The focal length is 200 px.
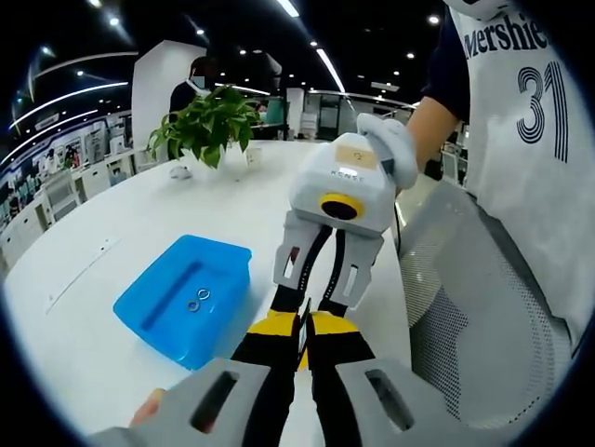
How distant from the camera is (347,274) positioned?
150mm

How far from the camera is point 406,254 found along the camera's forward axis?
1.132ft

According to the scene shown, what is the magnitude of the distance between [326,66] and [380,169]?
17.718ft

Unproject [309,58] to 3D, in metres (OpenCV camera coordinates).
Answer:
(0.194, -3.914, 3.382)

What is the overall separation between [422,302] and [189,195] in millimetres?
644

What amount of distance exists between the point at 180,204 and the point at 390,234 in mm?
543

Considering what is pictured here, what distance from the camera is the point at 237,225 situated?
397 mm

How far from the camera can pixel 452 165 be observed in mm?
1665

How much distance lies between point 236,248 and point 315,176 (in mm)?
177

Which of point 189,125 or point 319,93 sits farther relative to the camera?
point 319,93

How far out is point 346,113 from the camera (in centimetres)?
548.8

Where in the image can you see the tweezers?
(302, 324)

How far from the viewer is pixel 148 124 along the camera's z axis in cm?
215.0

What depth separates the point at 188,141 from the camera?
487 millimetres

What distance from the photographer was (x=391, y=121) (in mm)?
116

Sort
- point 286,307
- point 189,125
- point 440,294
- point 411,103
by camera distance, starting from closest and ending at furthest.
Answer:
point 286,307
point 440,294
point 189,125
point 411,103

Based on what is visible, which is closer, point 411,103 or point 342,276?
point 342,276

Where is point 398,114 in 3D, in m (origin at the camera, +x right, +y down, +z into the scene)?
(3.117, -3.528, 4.981)
